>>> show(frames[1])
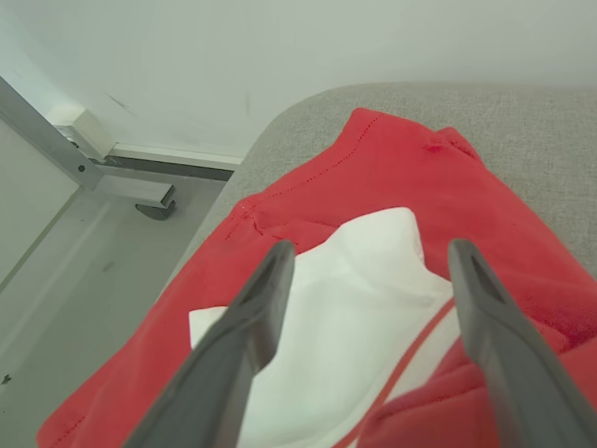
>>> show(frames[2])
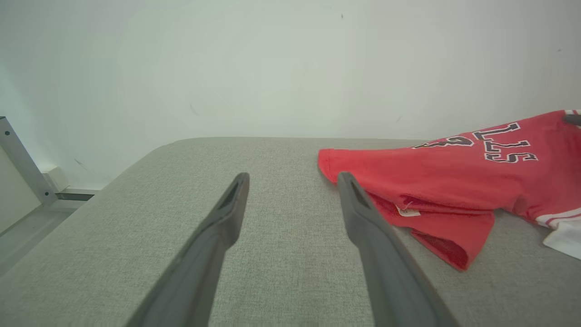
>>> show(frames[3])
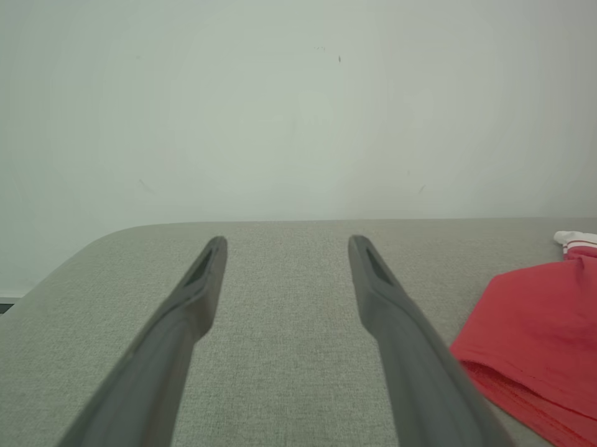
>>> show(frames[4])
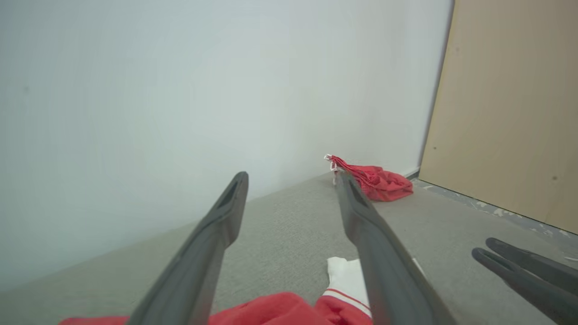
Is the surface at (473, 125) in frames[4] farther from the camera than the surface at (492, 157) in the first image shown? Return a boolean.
True
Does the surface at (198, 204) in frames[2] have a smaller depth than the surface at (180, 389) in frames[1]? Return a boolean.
False
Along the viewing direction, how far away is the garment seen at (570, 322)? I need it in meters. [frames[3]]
0.241
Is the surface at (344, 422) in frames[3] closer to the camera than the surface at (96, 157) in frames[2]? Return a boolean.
True
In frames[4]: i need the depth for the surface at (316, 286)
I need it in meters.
0.265
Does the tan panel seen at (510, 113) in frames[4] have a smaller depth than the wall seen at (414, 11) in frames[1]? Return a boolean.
False
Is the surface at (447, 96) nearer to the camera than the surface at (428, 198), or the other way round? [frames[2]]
surface at (428, 198)
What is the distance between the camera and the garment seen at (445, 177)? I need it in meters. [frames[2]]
0.271
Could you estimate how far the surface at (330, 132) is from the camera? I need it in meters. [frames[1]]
0.286
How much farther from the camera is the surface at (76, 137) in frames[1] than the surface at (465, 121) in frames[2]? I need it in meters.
0.179
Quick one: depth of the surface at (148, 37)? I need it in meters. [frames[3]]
0.530
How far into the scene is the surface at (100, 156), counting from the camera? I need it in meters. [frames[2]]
0.735
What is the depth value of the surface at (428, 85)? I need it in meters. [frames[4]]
1.099
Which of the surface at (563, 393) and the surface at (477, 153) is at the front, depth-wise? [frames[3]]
surface at (563, 393)
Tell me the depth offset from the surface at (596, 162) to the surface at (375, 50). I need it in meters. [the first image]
0.233
